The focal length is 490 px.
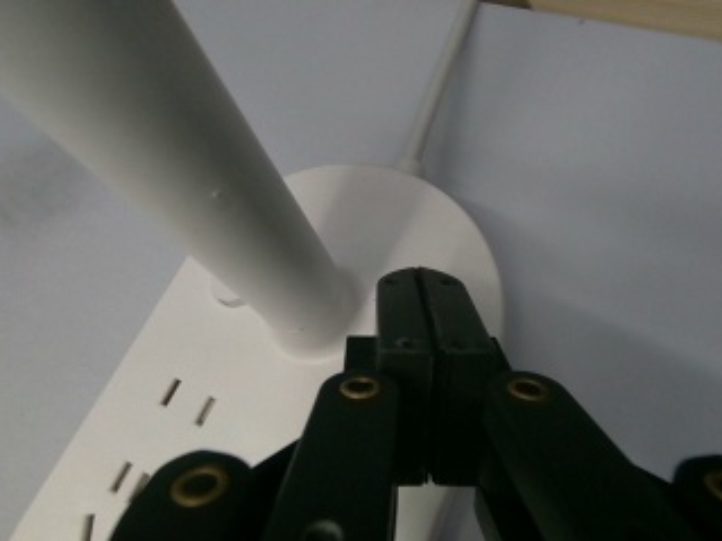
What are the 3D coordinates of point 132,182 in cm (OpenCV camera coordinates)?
(-3.1, -1.2, 6.6)

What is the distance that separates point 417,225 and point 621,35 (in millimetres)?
124

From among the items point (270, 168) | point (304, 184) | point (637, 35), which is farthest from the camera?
point (637, 35)

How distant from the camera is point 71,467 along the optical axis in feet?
0.448

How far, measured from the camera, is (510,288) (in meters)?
0.159

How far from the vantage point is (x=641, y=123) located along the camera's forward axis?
17.2 cm

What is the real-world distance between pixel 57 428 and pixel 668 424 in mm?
199

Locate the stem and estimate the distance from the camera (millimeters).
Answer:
(179,159), 65 millimeters

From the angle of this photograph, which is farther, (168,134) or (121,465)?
(121,465)

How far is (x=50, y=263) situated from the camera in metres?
0.212

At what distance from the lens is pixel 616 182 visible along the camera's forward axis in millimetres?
165

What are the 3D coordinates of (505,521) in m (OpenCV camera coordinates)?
(0.019, 0.033, 0.064)

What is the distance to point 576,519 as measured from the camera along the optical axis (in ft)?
0.153

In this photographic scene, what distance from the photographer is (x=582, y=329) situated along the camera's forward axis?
148 millimetres

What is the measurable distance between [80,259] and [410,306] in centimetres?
17.6

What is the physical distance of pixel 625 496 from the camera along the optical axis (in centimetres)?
4.9

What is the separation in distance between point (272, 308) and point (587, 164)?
4.91 inches

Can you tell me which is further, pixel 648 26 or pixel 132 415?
pixel 648 26
